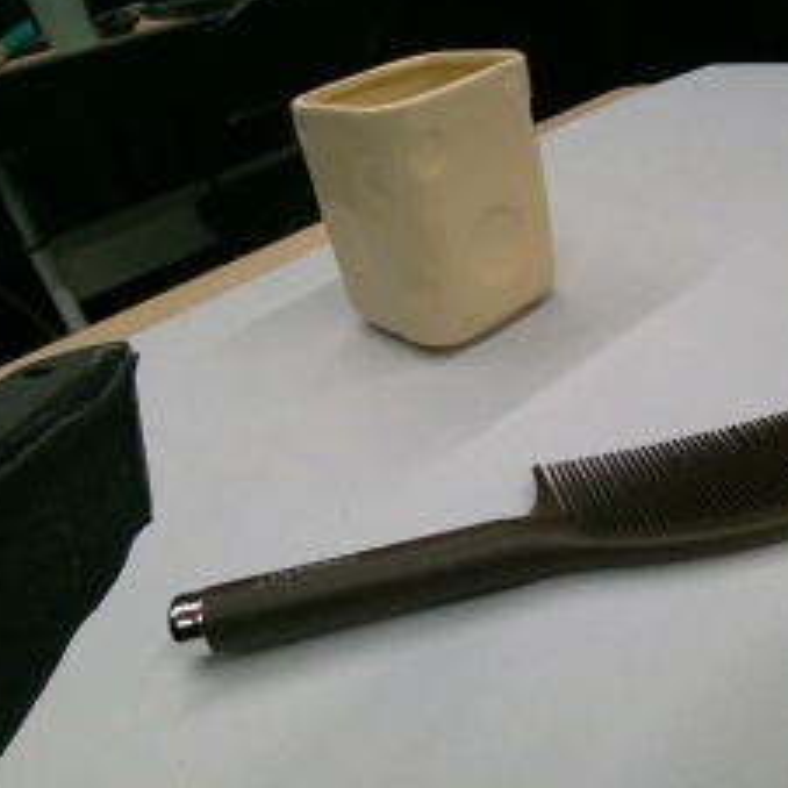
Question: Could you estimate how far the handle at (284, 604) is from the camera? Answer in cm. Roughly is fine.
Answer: around 21 centimetres

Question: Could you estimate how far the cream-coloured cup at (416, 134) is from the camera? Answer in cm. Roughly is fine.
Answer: around 28 centimetres

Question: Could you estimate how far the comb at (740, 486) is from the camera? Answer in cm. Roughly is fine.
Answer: around 22 centimetres

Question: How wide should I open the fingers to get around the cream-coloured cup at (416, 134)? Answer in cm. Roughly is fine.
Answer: around 10 centimetres

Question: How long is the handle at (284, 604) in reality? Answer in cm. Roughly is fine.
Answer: around 11 centimetres

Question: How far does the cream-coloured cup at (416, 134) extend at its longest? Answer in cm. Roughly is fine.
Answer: around 14 centimetres

